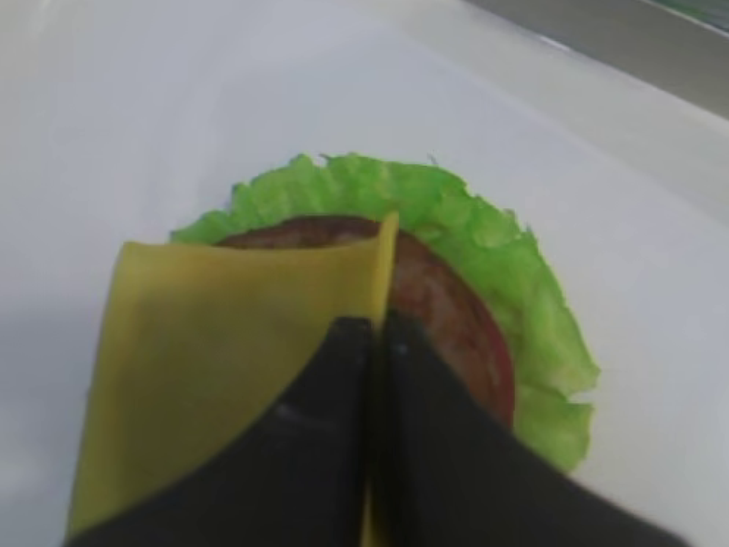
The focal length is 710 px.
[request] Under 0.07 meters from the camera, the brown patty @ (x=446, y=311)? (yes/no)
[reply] no
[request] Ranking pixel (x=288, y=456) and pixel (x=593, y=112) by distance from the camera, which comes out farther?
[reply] pixel (x=593, y=112)
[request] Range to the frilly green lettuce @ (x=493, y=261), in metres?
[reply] 0.169 meters
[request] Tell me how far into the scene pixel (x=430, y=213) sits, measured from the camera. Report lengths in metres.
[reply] 0.174 meters
